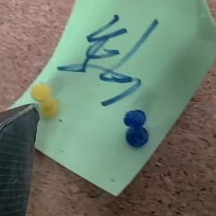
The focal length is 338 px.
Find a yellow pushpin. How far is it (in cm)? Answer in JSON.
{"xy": [44, 100], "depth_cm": 11.4}
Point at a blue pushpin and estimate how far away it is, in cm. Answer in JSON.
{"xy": [134, 131], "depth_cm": 10.9}
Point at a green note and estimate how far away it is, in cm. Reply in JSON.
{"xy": [130, 76], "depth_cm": 12.1}
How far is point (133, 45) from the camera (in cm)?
12.6
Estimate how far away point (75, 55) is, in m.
0.127
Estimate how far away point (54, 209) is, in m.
0.103
